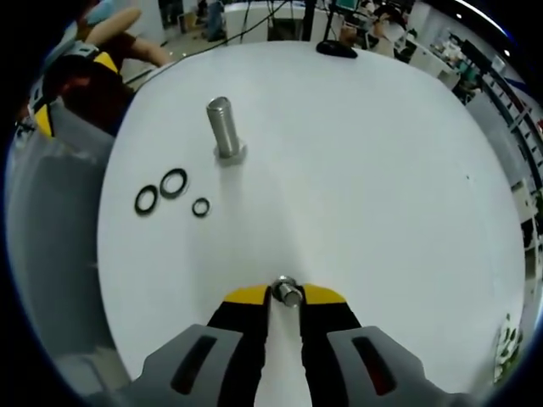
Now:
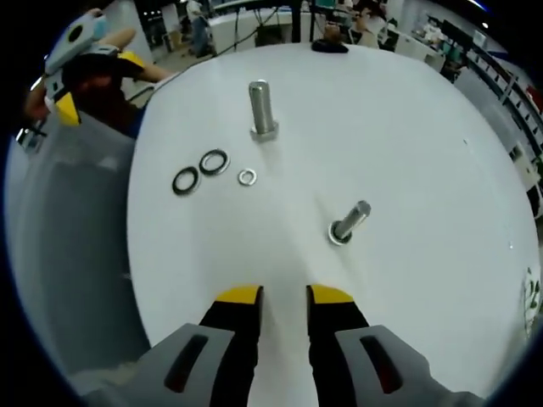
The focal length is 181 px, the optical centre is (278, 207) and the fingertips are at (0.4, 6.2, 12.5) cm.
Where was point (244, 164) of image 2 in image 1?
[202, 190]
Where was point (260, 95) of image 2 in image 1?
[220, 117]
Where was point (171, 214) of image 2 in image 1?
[132, 234]
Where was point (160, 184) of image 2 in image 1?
[126, 198]
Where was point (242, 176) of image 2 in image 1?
[197, 206]
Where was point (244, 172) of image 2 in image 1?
[200, 202]
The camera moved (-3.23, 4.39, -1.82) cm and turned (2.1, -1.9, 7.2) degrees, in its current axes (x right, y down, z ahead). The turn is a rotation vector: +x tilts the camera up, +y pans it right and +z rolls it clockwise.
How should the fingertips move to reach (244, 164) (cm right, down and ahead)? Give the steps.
Match in image 1: (202, 190)
Lens distortion: small
With the camera's turn undone = (202, 190) rotated by (-2.1, 1.9, -7.2) degrees = (208, 206)
Shift in y = 206 - 164 = 42 px
Pixels from centre = 206 - 207 = -1 px
Depth = (focal length · move down - pixels from centre · move ahead) / shift = (181 · 4.39 - (-1) · (-1.82)) / 42 = (794.59 - 1.82) / 42 = 792.77 / 42 = 18.9 cm
Right of the camera ≈ -3.6 cm
Down from the camera ≈ -4.7 cm
From the fingertips = (right, down, depth) - fingertips = (-3.6, -4.7, 18.9) - (0.4, 6.2, 12.5) = (-4.0, -10.9, 6.4) cm
Between the fingers? no
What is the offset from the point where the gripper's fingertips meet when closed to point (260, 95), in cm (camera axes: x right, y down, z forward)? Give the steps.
Match in image 1: (220, 117)
Lens distortion: too large to triangulate
Depth ≈ 14.1 cm
Right of the camera ≈ -1.7 cm
Down from the camera ≈ -10.2 cm
From the fingertips = (right, down, depth) - fingertips = (-1.7, -10.2, 14.1) - (0.4, 6.2, 12.5) = (-2.1, -16.4, 1.6) cm
Between the fingers? no
